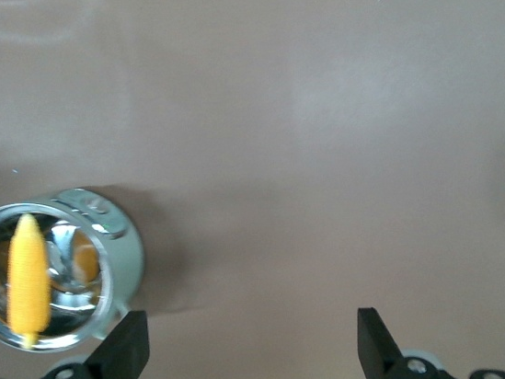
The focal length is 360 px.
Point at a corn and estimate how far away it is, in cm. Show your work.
Pixel: (29, 290)
Edges: (28, 214), (28, 349)
Size in the image = 349 - 214 = 135 px
Real size ≈ 20.4 cm
Depth = focal length × real size / size in the image = 360 × 20.4 / 135 = 54.4 cm
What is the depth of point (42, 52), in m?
0.618
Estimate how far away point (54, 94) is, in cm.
62.7
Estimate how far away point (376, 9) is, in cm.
58.7
